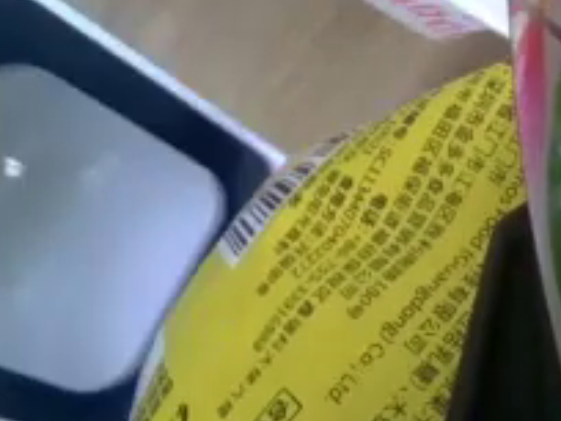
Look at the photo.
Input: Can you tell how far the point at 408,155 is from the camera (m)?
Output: Close to 0.132 meters.
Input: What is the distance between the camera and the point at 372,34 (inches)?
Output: The point at 372,34 sits about 13.9 inches away.
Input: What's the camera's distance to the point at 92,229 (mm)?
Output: The camera is 238 millimeters from the point at 92,229.
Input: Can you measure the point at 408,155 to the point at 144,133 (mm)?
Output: It's about 117 millimeters.
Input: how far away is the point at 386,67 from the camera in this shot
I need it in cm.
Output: It's 36.2 centimeters away.
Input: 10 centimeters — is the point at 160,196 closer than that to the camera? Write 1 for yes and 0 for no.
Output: 0
